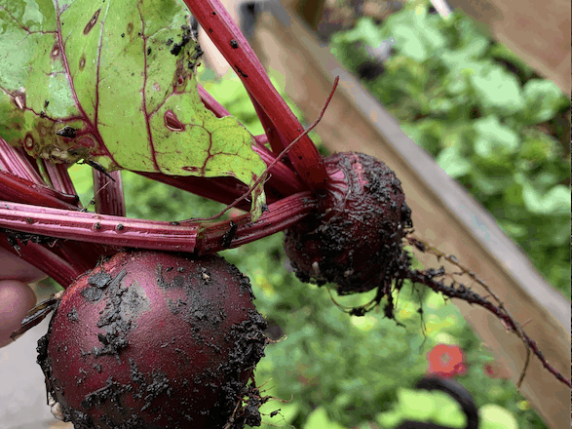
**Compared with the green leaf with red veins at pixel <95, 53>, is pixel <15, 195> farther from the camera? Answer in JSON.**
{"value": true}

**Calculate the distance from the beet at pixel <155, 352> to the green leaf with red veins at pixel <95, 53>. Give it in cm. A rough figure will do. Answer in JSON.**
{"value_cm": 8}

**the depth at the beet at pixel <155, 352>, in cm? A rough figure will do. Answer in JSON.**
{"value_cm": 18}

